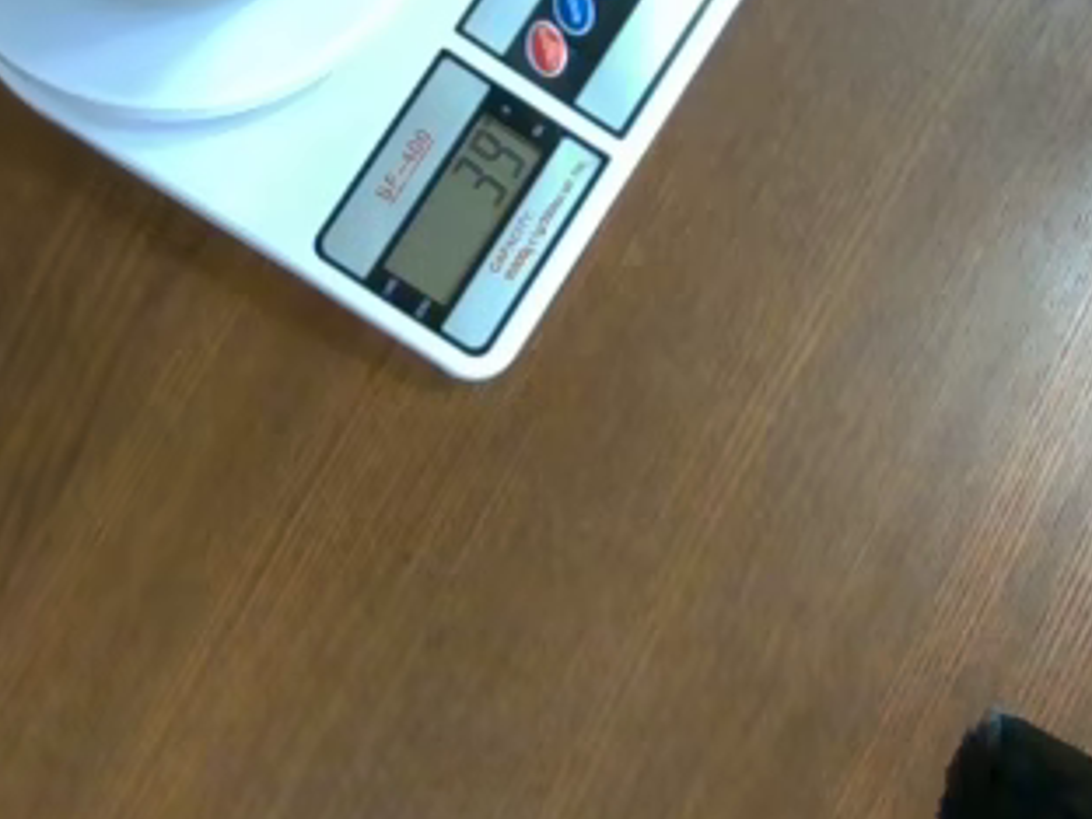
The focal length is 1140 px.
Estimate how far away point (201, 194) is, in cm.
30.8
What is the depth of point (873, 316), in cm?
32.5
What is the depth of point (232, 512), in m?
0.321
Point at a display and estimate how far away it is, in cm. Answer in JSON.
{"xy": [495, 159], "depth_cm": 31.4}
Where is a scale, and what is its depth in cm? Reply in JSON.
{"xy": [397, 113], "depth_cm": 31.3}
